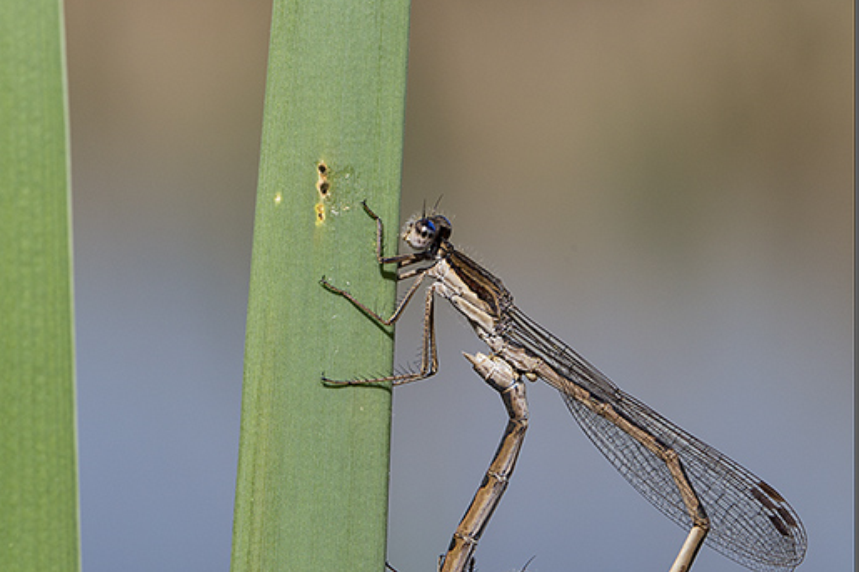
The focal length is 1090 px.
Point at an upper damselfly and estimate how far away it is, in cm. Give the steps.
Pixel: (594, 404)
Opposite edges: (367, 210), (801, 557)
Size in the image = sqrt((801 - 367)^2 + (557 - 210)^2) = 556 px
Real size: about 3.3 cm
Distance = focal length * real size / size in the image = 1090 * 3.3 / 556 = 6.5 cm
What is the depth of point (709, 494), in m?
0.066
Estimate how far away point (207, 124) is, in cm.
9.2
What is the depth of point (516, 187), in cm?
9.2
